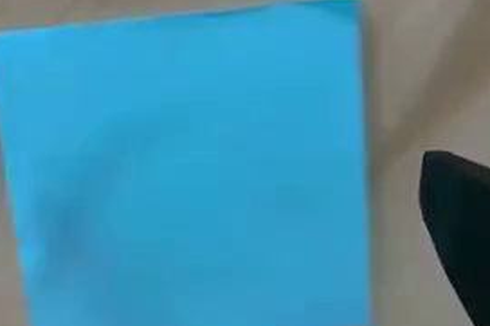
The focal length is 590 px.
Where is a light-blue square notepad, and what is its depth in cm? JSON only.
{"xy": [188, 181], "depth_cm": 12.9}
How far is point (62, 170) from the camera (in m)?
0.128
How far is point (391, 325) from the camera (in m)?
0.141
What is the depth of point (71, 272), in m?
0.132
